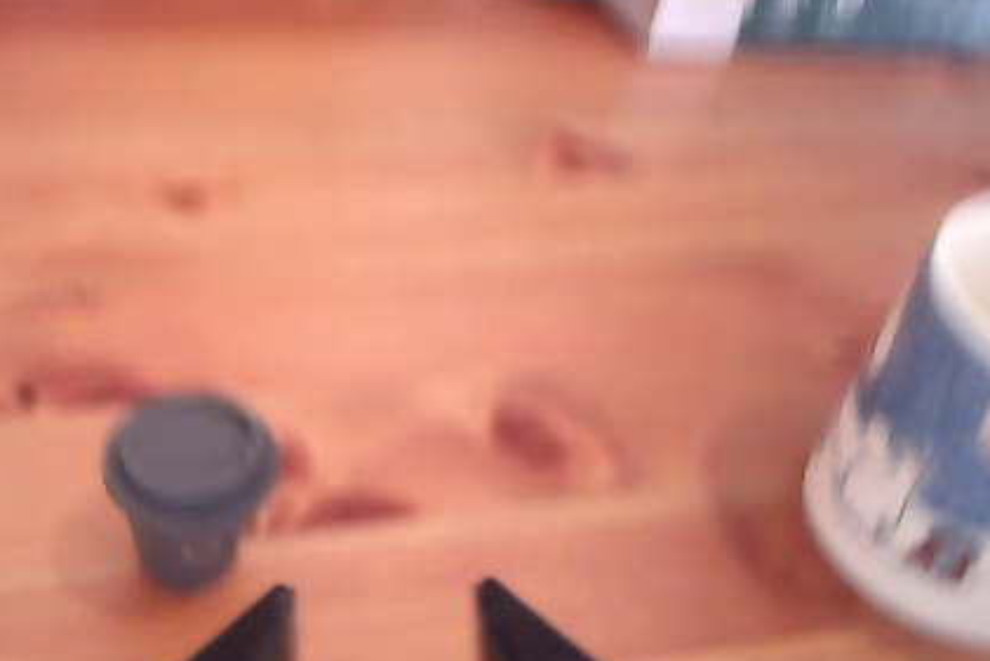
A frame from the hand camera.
**Question:** Any idea how far the cup near (967, 424) is from the capsule near (191, 485)? (Unit: mm) Format: JSON
**Answer:** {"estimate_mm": 164}

**Question:** Does the capsule measure wider than 74 mm across? Format: JSON
**Answer:** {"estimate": false}

**Question:** How far does the cup lie from the point of view of this shot? (Unit: mm) Format: JSON
**Answer:** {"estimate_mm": 227}

